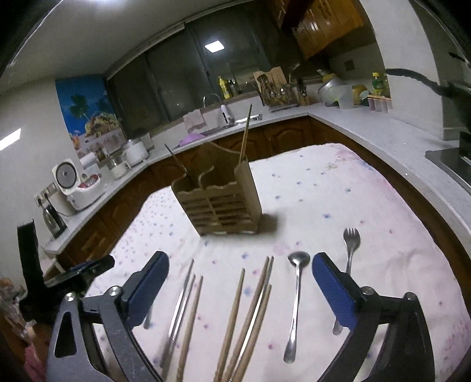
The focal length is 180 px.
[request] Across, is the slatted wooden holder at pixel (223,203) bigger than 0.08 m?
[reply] yes
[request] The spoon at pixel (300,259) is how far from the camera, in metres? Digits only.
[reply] 0.263
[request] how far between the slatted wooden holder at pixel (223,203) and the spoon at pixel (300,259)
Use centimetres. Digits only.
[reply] 16.6
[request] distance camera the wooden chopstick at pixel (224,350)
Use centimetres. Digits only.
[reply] 17.5
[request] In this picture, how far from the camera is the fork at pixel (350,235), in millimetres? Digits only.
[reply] 258
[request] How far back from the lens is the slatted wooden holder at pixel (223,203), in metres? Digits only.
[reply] 0.331
